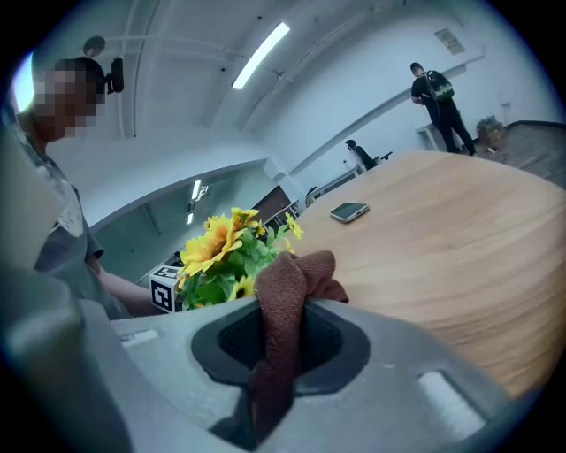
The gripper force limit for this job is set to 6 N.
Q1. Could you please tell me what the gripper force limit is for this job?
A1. It is 6 N.

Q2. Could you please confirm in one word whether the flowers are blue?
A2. Yellow

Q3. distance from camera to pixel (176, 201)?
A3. 4.04 metres.

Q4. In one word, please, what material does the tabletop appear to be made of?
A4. Wood

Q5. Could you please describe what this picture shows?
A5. A gripper holds a brown cloth beside a wooden table with a phone on it, with yellow flowers nearby and people in the room.

